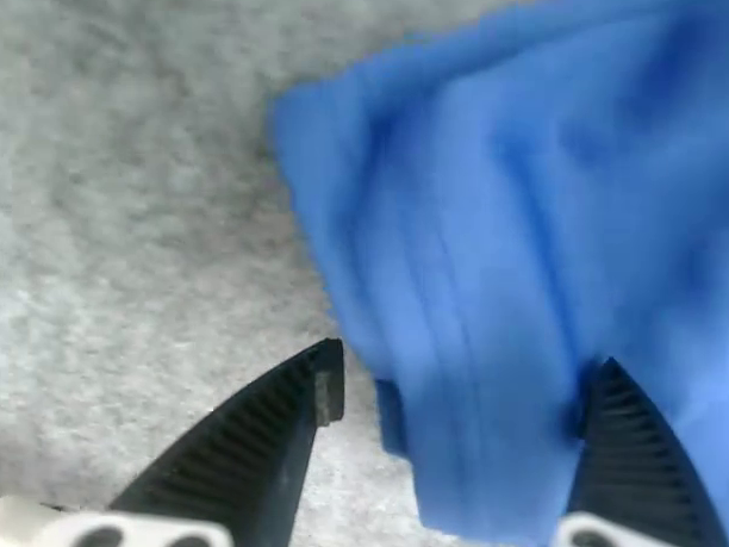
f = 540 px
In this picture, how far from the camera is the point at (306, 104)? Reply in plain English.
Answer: Looks like 101 mm.
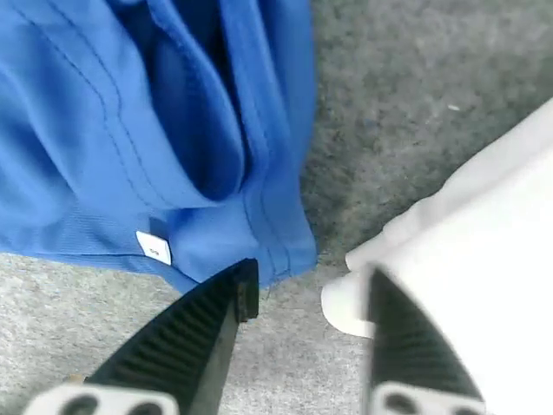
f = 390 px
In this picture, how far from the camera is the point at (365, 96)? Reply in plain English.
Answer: Looks like 122 mm.
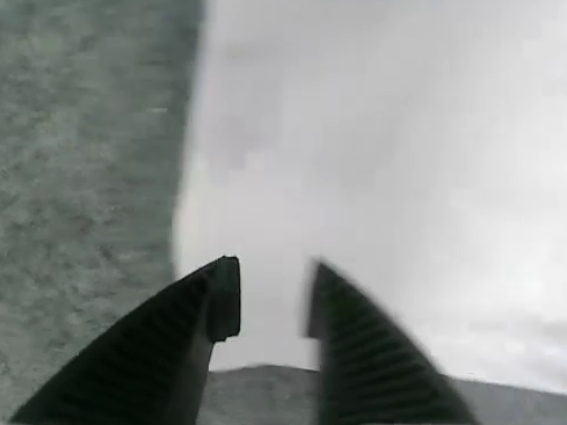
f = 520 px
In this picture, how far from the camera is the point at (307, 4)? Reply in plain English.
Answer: Looks like 145 mm.
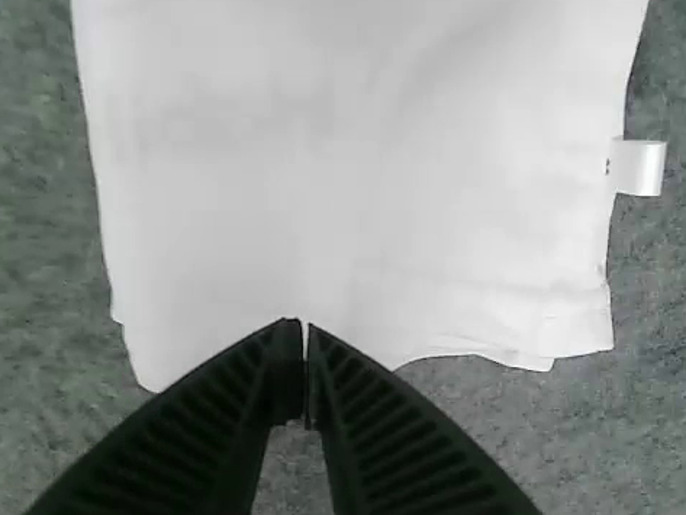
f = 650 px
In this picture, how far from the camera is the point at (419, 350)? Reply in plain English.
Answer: Looks like 215 mm.
